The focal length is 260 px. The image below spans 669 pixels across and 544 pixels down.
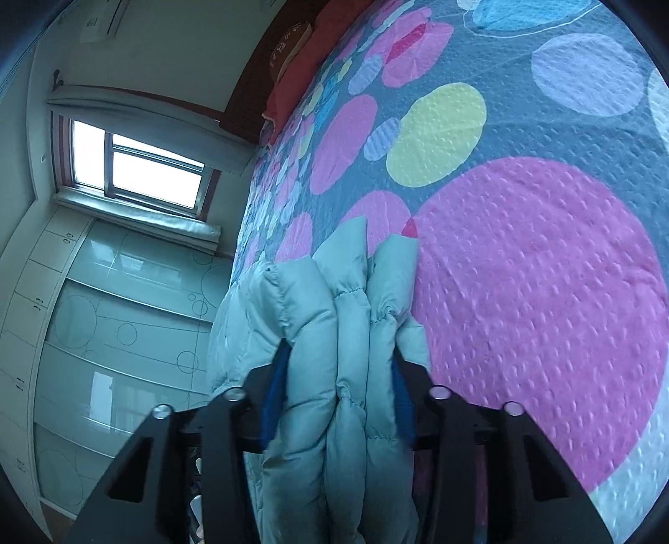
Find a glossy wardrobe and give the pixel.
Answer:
(105, 318)

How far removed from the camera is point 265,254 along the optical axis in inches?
17.15

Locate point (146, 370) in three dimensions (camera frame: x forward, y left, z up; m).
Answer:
(1.563, 1.559, -0.721)

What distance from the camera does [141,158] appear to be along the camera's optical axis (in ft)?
5.013

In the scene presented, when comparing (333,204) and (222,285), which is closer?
(333,204)

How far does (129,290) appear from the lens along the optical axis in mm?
1716

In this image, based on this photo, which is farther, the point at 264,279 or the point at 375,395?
the point at 264,279

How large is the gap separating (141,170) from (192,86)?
0.995 metres

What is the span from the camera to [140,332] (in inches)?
65.31

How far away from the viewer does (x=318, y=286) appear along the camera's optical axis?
0.125 m

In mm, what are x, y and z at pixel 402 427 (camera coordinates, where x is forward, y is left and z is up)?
(77, -22, -51)

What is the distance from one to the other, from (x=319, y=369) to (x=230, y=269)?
2.534m

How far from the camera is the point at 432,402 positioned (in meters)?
0.071

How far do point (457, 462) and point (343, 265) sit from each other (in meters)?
0.108

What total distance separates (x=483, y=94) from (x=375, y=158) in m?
0.105

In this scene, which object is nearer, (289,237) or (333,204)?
(333,204)

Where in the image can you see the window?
(138, 168)

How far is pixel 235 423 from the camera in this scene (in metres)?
0.066

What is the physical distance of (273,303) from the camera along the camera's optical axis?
0.121 m
